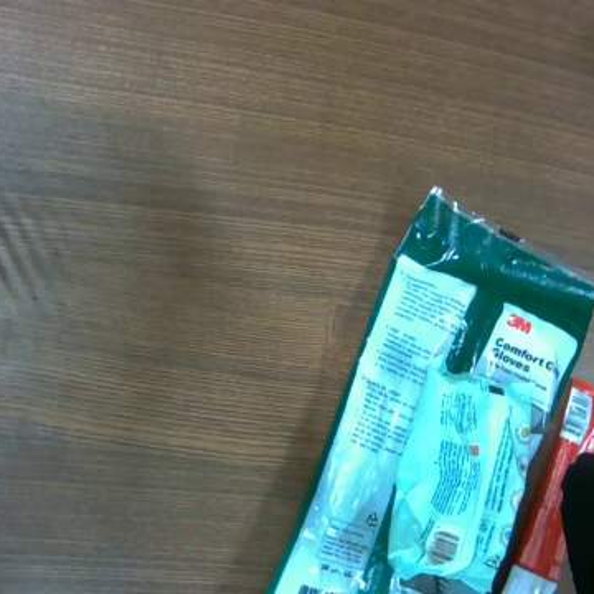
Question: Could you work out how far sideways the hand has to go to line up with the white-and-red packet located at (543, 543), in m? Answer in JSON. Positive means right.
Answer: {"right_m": 0.045}

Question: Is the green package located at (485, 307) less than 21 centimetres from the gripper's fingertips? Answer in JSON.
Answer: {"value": false}

